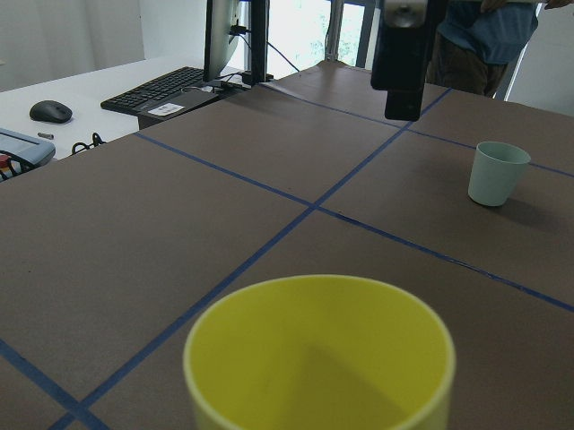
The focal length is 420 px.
1. If the items were numbered upward starting from the bottom of the picture, which of the yellow cup at (314, 351) or the green cup at (499, 166) gets the smaller number?
the yellow cup
2. Suppose the yellow cup at (314, 351) and the green cup at (499, 166) trade spots. Would the yellow cup at (314, 351) then be the one farther right in the image?
yes
3. Which direction, right or left, would you tug the green cup at (499, 166) to get it farther from the middle of the image?
right
4. Suppose scene points in front of the lens get negative z values. Which object's z is the minimum of the two, the yellow cup at (314, 351) or the green cup at (499, 166)?
the green cup
5. To slip past the keyboard at (162, 89) without contact, should the gripper travel along the right or left part of the frame?
right
6. Switching sharp focus from the yellow cup at (314, 351) to the green cup at (499, 166), should the focus distance move nearer or farther?
farther
